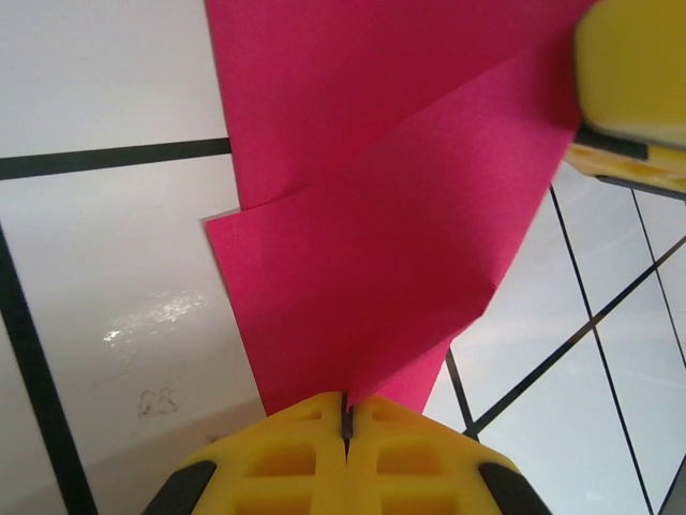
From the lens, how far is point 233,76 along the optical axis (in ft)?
0.34

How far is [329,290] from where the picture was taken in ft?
0.32

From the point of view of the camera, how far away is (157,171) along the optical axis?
0.09 metres

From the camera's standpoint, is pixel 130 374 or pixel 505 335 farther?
pixel 505 335

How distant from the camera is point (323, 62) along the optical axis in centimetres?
10.3

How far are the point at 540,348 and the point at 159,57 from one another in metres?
0.16

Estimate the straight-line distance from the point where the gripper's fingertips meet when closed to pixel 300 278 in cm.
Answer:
3.2

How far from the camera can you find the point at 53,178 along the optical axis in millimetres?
79

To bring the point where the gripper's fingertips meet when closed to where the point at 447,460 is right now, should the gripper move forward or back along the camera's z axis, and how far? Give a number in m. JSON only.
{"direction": "back", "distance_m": 0.029}

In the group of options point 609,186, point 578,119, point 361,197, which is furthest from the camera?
point 609,186

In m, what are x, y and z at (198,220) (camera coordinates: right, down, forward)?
(-0.032, -0.009, 0.094)

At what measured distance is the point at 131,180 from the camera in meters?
0.09

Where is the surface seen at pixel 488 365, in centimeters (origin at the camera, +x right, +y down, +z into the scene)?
(5.1, 3.6, 14.5)

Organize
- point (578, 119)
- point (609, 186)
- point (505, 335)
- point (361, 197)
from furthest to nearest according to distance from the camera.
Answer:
point (609, 186) → point (505, 335) → point (361, 197) → point (578, 119)

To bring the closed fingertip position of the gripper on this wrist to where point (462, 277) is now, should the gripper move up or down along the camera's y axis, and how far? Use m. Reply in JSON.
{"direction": "up", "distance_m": 0.031}

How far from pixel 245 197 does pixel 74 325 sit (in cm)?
4.4

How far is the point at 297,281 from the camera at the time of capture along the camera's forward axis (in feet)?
0.32

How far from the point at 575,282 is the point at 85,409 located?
0.635ft

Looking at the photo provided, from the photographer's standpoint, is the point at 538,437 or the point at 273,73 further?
the point at 538,437

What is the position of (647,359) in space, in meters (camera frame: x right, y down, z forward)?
(0.166, 0.054, 0.227)

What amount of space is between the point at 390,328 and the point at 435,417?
50 millimetres

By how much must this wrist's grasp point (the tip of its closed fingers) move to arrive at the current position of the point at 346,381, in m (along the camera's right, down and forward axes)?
(0.000, -0.007, 0.002)

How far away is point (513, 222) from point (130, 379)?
7.7 cm

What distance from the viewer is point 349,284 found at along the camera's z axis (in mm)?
95

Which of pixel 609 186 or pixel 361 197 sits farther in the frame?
pixel 609 186

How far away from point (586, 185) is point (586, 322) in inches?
2.90

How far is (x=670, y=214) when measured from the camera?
0.29m
